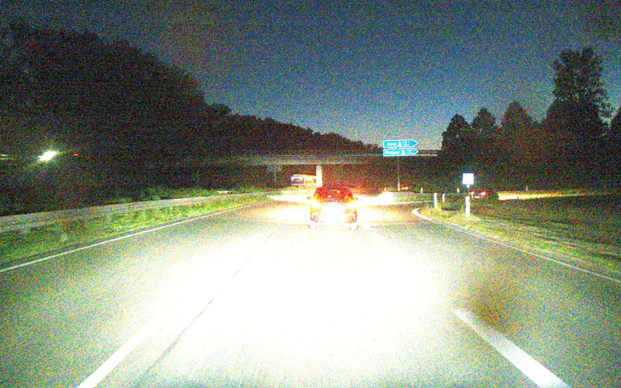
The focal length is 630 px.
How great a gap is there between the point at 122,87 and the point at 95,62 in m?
9.13

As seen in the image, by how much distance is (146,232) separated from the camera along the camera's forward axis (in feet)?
63.3

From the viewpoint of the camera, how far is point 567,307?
26.9 feet

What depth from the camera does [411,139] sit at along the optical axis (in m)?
67.5

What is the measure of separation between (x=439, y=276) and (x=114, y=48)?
76.7 metres

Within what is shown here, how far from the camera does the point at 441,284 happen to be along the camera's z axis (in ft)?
32.7

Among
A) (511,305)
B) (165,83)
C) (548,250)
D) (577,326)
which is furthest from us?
(165,83)

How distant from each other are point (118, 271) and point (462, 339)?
6638 mm

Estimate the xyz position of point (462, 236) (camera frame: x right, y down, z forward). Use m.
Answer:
(4.78, 1.28, 19.69)

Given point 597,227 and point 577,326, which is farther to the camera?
point 597,227

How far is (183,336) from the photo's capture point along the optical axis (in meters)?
6.39

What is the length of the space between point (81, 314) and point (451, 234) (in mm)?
15115

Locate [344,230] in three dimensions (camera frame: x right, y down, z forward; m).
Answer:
(1.17, 1.19, 21.46)

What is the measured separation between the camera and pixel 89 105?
198 ft

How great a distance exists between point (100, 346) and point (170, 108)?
2903 inches

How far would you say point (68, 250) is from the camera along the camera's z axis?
14103 mm

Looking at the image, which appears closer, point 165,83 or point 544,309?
point 544,309

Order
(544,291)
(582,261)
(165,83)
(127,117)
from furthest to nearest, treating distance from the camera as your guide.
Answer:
(165,83)
(127,117)
(582,261)
(544,291)

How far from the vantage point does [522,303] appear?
333 inches

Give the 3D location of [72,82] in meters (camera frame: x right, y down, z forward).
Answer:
(-23.47, -10.46, 62.42)

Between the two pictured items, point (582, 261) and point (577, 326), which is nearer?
point (577, 326)

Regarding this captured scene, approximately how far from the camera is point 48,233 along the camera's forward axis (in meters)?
15.6

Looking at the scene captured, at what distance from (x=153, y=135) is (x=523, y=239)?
57.9 meters
